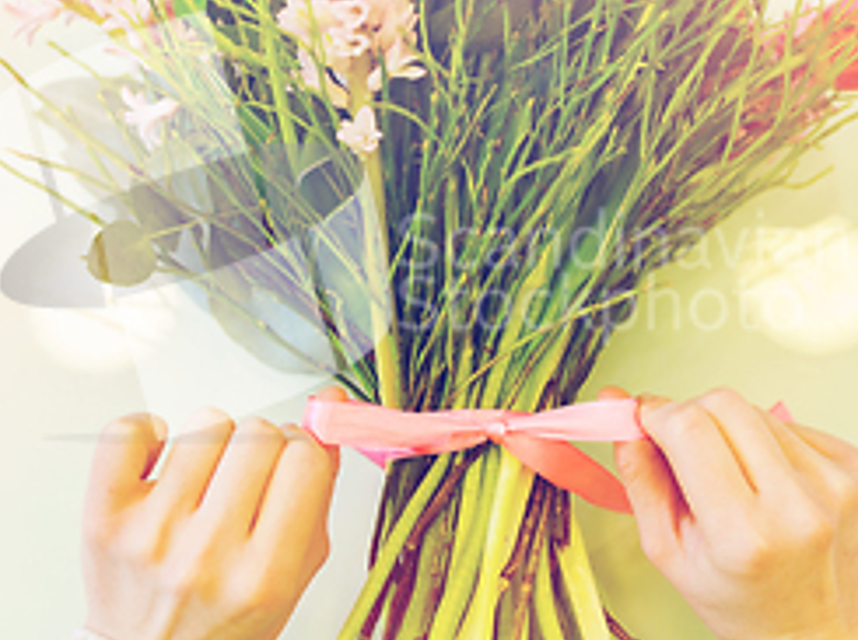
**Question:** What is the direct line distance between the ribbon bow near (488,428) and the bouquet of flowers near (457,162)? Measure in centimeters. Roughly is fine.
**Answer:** about 9 cm

